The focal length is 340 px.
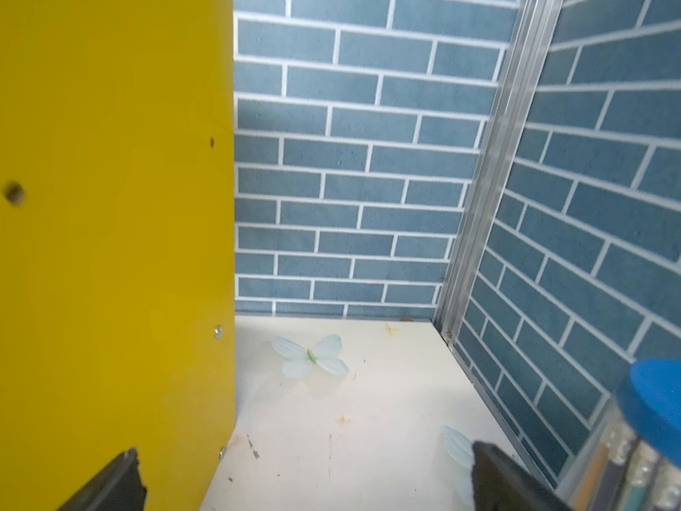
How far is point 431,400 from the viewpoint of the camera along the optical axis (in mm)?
434

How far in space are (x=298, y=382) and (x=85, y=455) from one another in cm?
31.1

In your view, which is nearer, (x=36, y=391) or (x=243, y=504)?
(x=36, y=391)

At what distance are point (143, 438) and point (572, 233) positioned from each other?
44.9 centimetres

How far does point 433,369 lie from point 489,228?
0.214 m

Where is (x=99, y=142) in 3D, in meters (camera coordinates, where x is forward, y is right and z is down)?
(0.114, -0.088, -0.038)

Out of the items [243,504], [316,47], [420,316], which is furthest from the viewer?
[420,316]

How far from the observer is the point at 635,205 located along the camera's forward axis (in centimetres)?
34.8

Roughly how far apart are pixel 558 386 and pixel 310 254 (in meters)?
0.346

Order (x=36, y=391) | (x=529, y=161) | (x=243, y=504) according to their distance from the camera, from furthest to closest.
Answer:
(x=529, y=161)
(x=243, y=504)
(x=36, y=391)

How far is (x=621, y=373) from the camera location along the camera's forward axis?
13.68 inches

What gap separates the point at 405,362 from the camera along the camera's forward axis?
48.8cm

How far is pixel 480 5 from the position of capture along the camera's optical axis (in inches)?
17.09

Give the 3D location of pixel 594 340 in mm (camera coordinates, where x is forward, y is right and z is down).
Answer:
(377, 255, 81)

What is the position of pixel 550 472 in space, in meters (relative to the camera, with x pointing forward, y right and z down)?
(0.418, 0.241, 0.236)

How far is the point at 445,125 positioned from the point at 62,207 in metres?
0.467

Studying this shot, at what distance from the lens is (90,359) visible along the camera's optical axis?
0.389 feet

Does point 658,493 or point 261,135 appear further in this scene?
point 261,135

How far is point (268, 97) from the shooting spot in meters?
0.443

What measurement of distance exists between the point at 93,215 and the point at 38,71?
4.4cm

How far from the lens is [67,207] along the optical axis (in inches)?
4.00

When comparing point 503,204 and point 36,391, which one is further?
point 503,204

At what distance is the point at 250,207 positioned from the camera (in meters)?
0.490
